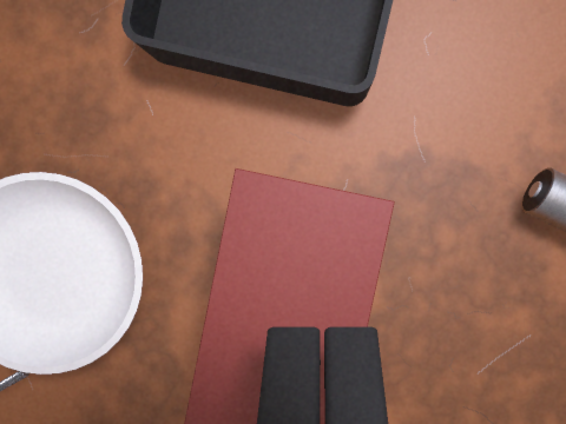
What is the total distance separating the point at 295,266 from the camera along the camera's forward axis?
0.141 meters

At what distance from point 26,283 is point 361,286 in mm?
151

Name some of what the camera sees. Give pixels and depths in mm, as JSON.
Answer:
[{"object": "block", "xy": [282, 282], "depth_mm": 142}, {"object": "bowl", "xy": [41, 272], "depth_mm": 203}]

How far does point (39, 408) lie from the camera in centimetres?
21.0

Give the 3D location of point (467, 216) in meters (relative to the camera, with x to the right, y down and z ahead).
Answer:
(0.081, 0.002, 0.189)

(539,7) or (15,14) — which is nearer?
(539,7)

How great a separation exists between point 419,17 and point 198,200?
12.5 cm

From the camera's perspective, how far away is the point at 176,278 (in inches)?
7.95

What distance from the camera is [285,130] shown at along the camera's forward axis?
19.4 centimetres

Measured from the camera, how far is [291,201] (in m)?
0.140

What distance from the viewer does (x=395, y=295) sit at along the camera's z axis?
0.193 meters

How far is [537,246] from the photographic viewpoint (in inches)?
7.35

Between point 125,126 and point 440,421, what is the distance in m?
0.192

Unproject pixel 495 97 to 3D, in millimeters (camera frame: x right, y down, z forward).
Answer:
(93, -50, 185)

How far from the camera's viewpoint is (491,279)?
0.621ft

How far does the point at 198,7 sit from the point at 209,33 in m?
0.012
